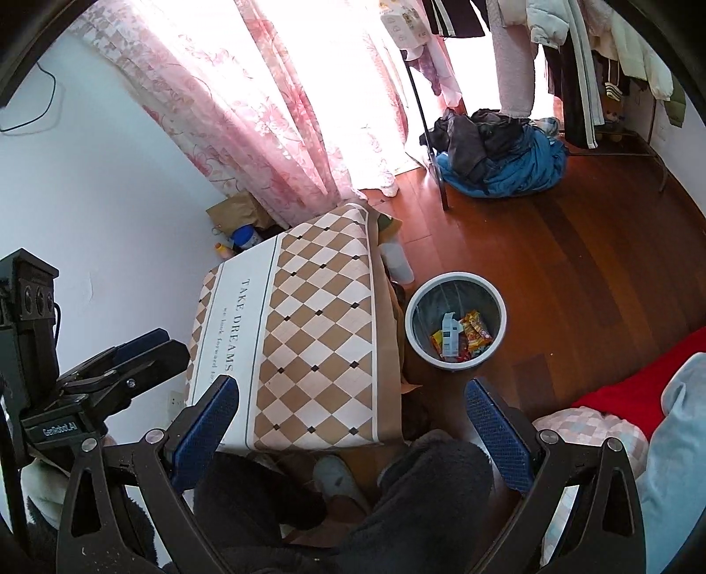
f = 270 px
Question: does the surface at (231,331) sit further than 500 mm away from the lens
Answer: yes

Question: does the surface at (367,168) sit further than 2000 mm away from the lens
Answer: no

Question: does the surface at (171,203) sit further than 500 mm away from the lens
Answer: yes

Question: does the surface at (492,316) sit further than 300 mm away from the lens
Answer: yes

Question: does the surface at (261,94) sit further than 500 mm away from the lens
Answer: yes

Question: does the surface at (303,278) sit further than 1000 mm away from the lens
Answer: no

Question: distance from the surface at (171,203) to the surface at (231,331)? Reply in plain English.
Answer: The surface at (171,203) and the surface at (231,331) are 961 mm apart.

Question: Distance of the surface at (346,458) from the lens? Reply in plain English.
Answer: Looking through the camera, the surface at (346,458) is about 839 mm away.

